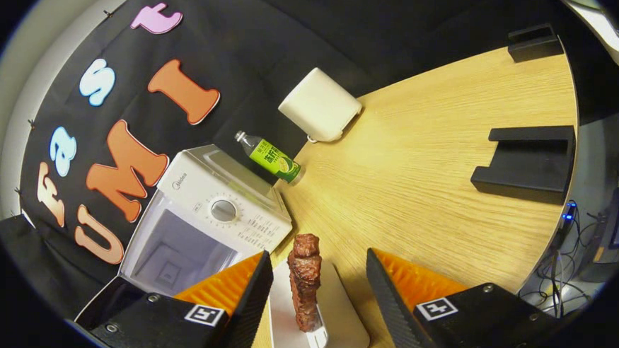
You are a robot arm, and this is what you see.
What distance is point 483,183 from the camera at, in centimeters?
Around 12.2 cm.
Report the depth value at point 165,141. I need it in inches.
Maybe 27.2 in.
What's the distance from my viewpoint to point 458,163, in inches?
Depth: 6.8 in.
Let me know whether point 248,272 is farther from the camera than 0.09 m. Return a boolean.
true
